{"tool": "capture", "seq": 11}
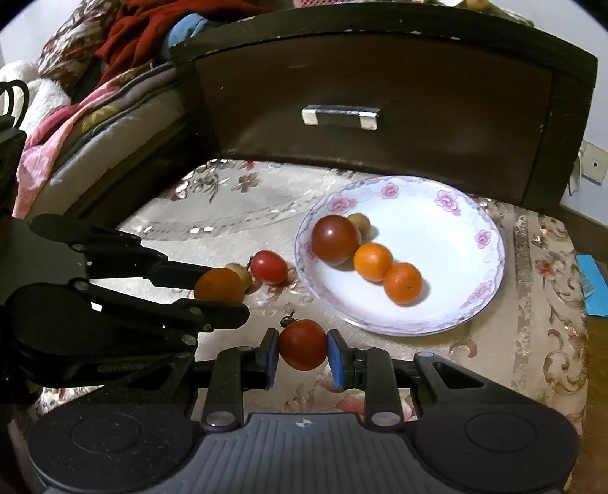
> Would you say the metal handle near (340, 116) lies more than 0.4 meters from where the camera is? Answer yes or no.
No
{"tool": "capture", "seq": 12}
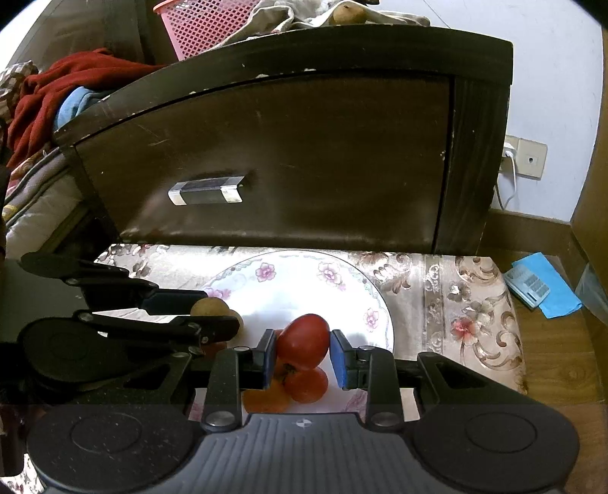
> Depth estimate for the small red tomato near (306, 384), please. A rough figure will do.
About 0.17 meters
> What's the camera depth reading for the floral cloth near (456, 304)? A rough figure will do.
About 0.22 meters
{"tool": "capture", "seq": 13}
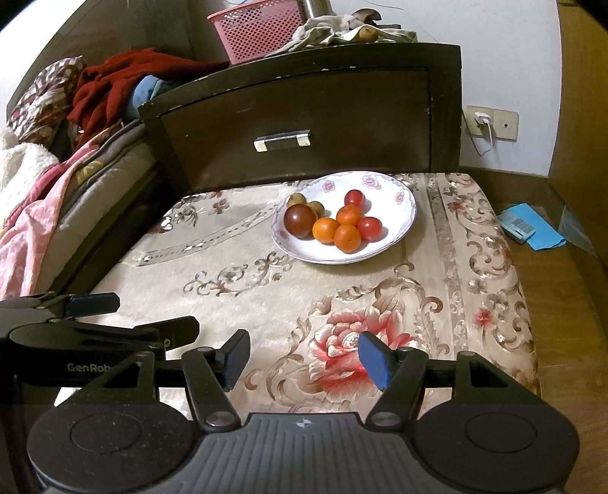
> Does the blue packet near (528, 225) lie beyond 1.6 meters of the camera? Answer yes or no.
No
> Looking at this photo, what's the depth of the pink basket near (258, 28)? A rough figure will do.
About 0.43 meters
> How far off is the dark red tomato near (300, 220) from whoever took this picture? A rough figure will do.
About 0.34 meters
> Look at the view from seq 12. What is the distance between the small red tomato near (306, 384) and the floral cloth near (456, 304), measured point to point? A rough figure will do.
About 0.15 meters
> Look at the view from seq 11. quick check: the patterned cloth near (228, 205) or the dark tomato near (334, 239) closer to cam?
The dark tomato
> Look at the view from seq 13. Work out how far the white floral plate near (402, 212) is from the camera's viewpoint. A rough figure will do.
About 0.33 meters
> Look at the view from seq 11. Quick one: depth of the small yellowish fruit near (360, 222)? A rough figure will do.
About 0.25 meters
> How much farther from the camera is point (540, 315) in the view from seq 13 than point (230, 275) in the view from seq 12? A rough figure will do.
0.21 meters
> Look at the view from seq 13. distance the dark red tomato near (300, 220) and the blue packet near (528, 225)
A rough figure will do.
About 0.74 meters
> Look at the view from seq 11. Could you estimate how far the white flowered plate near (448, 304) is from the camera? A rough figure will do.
About 0.20 meters
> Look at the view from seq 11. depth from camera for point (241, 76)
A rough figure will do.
About 0.31 meters
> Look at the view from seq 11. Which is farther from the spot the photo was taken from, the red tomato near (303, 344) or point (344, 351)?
The red tomato near (303, 344)
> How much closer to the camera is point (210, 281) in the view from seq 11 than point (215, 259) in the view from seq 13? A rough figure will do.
0.21 meters
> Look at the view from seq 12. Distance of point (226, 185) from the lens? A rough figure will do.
About 0.25 meters
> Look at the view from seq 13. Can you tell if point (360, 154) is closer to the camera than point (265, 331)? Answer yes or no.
No
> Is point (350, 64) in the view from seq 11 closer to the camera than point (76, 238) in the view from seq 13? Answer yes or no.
Yes
